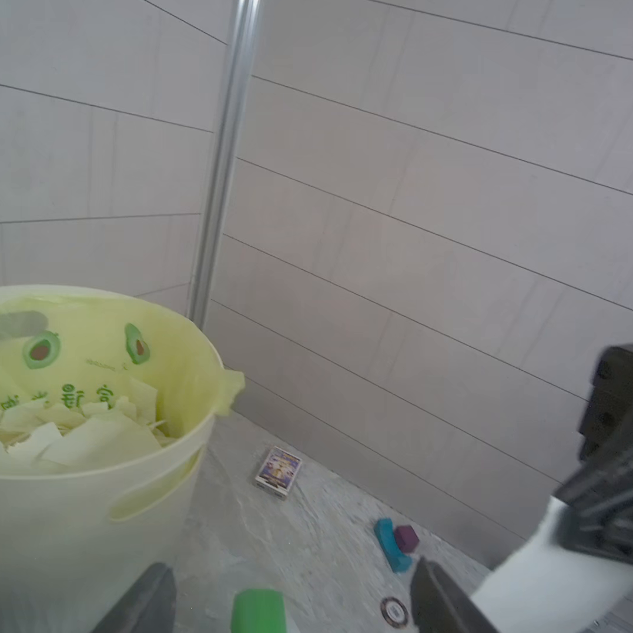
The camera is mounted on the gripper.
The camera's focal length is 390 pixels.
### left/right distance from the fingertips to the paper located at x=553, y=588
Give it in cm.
It comes to 10.3 centimeters right.

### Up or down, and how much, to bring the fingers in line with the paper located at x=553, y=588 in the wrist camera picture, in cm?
I'd say 6.3 centimeters down.

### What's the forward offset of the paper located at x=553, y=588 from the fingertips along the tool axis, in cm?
About 3.8 centimeters.

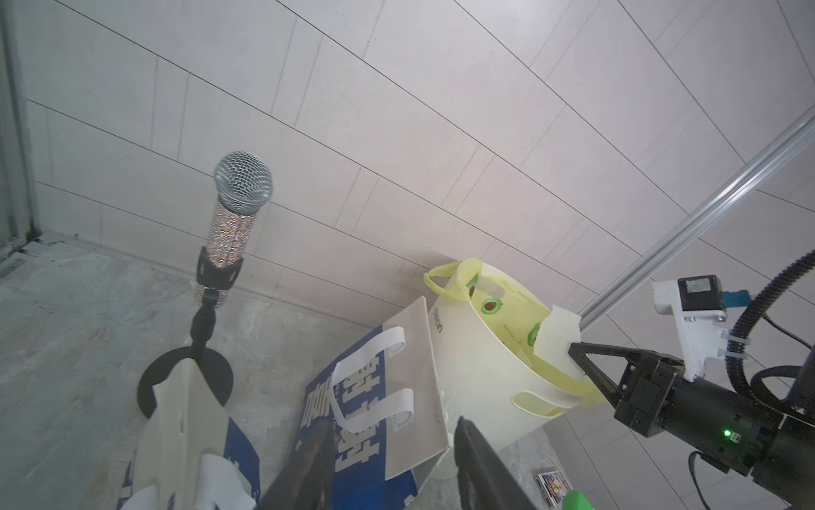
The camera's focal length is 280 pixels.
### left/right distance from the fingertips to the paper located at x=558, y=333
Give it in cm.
It comes to 22.0 centimeters right.

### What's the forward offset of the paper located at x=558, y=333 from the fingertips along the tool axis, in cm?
About 24.2 centimeters.

